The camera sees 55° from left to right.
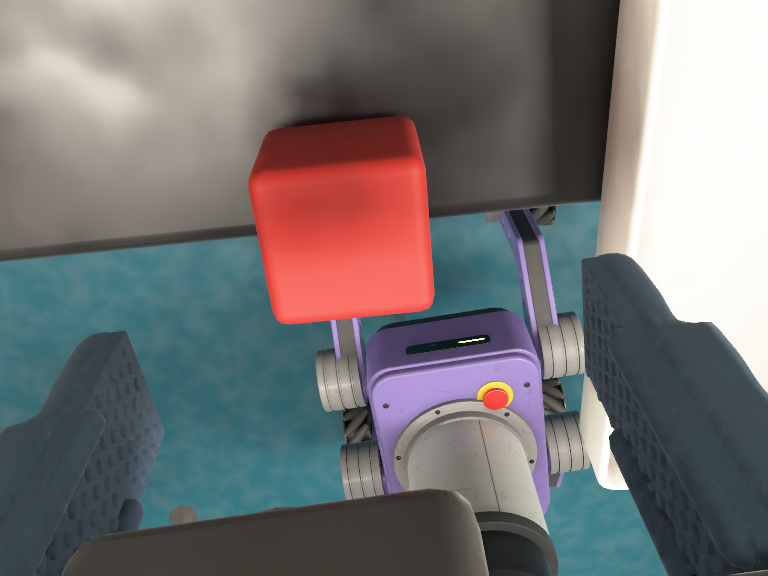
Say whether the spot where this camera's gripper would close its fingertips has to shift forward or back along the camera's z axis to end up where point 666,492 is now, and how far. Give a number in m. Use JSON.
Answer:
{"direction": "back", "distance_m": 0.043}

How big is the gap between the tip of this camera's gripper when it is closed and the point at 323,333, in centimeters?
122.2

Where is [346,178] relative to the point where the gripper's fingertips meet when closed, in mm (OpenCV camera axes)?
(-6, -44, 50)

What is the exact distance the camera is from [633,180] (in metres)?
0.225

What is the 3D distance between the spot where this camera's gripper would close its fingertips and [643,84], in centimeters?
11.8

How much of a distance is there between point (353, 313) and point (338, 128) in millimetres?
61

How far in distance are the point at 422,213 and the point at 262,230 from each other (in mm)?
47

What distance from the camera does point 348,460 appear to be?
1.111 meters

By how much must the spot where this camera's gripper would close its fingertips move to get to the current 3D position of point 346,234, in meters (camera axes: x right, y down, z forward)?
(-0.006, -0.029, 0.058)

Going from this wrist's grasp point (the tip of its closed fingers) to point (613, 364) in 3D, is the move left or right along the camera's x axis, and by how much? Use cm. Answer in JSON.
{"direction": "right", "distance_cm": 4.7}

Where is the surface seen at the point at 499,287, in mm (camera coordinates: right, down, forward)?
(212, -1, 1337)

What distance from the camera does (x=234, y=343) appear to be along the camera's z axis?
1377 mm

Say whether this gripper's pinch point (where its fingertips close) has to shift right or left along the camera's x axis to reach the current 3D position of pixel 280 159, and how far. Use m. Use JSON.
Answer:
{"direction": "left", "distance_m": 0.026}

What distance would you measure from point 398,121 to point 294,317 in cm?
7.2

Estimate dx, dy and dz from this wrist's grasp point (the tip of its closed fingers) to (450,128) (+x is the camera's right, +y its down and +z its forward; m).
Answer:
(0.028, -0.068, 0.095)

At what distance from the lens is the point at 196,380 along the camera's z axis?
1.414m

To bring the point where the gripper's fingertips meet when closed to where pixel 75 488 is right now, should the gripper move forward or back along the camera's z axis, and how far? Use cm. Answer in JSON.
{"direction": "back", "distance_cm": 4.0}

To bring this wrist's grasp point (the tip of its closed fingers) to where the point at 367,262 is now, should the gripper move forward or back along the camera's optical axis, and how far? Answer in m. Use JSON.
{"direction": "forward", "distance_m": 0.063}

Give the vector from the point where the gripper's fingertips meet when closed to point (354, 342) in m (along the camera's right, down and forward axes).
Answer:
(-0.037, 0.064, 0.870)

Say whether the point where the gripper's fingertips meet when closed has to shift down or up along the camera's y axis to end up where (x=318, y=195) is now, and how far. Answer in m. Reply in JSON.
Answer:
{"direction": "up", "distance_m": 0.040}
